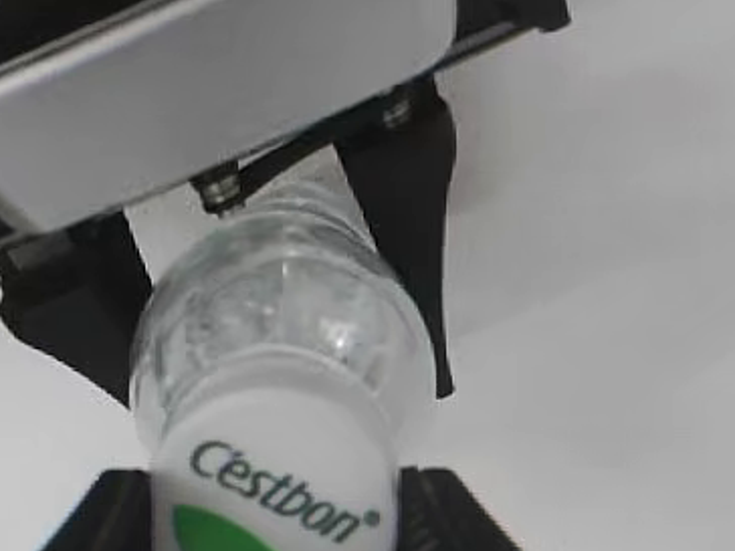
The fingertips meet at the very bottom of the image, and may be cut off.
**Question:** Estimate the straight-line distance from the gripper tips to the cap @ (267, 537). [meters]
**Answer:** approx 0.004 meters

